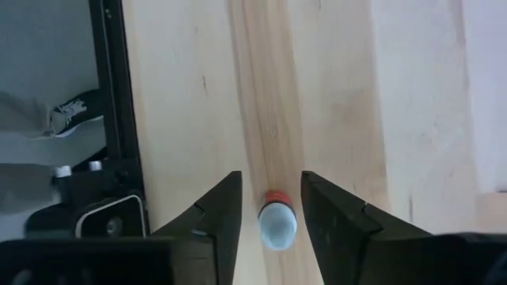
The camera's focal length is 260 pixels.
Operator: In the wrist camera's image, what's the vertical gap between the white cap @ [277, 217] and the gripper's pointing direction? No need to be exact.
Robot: 17 mm down
